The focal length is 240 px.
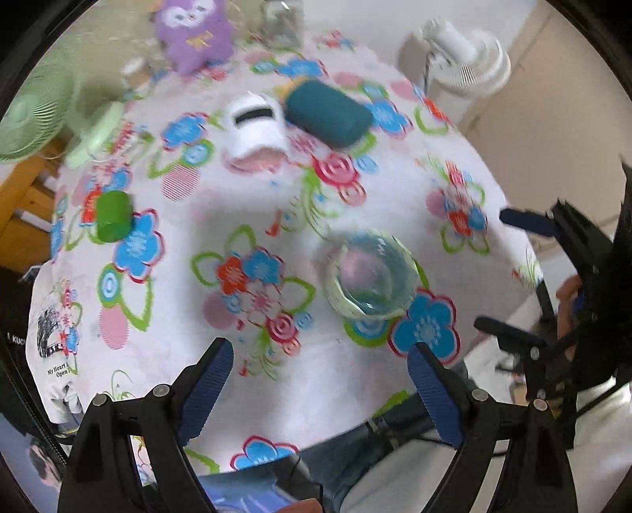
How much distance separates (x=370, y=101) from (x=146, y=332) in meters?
0.432

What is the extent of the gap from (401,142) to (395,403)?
0.318 meters

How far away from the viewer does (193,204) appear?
0.812ft

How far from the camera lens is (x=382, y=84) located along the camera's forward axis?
0.304 metres

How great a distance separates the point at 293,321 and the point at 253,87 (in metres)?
0.356

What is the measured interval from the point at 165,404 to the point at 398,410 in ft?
1.295

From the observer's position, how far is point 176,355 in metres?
0.216

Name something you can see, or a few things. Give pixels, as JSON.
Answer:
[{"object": "white fan", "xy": [469, 59]}]

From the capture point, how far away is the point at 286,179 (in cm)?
25.7

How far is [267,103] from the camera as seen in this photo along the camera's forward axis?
8.03 inches

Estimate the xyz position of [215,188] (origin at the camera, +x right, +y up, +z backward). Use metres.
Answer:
(-0.120, 0.102, -0.252)

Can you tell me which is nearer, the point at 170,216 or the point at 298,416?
the point at 298,416

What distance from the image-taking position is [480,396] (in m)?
0.066

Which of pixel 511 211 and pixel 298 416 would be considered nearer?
pixel 511 211

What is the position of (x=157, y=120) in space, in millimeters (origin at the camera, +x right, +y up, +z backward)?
(-268, 259, -274)

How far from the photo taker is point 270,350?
0.224 meters

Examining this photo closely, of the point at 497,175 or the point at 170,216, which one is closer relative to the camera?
the point at 170,216

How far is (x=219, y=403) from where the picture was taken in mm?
210
